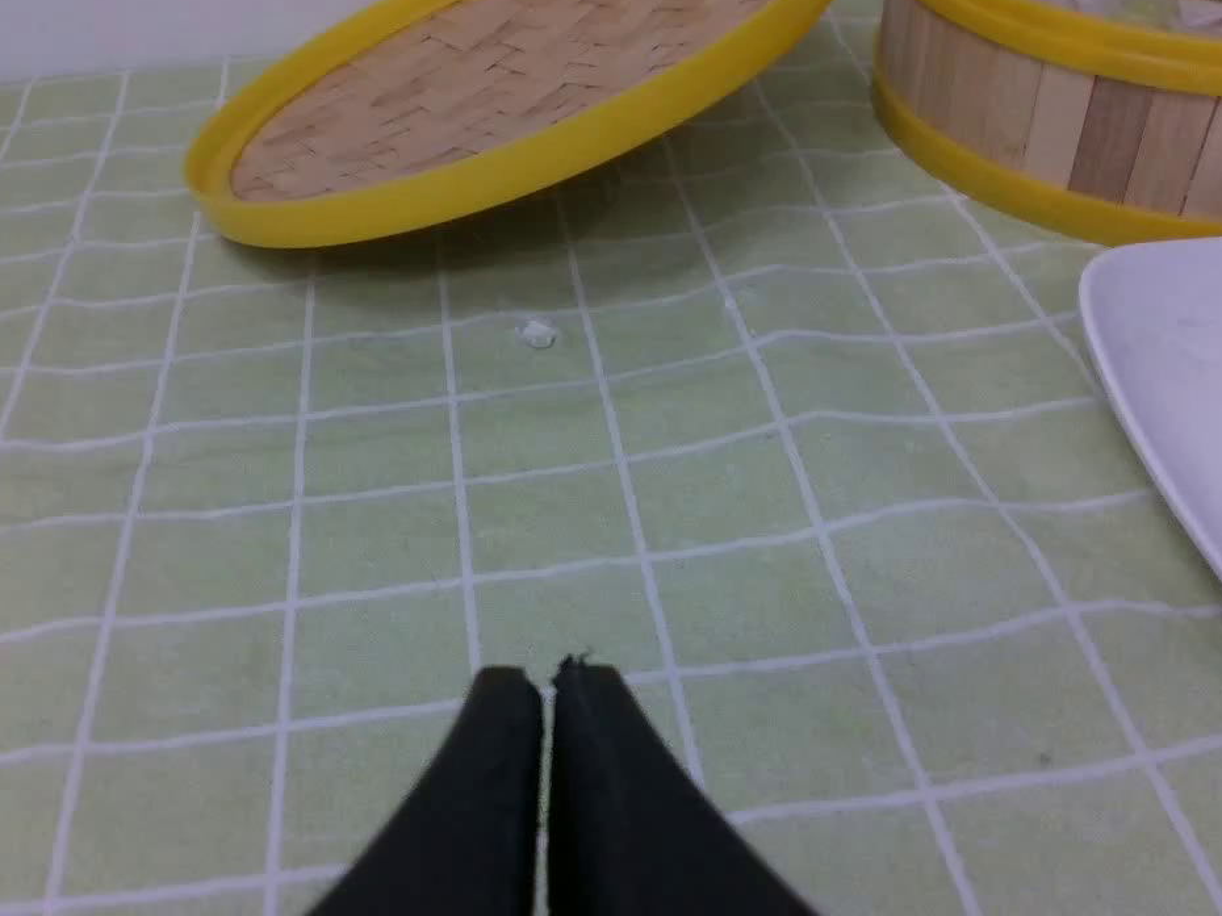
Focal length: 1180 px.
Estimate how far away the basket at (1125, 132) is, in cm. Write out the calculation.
Real span ≈ 7.0 cm
Opposite edges: (1093, 239), (1136, 28)
Span in the image = √((1136 - 1093)² + (239 - 28)²) = 215 px
Depth = focal length · real span / span in the image = 1180 · 7.0 / 215 = 38.4 cm
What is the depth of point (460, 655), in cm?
29.9
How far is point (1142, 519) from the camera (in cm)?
31.3
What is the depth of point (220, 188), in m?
0.46
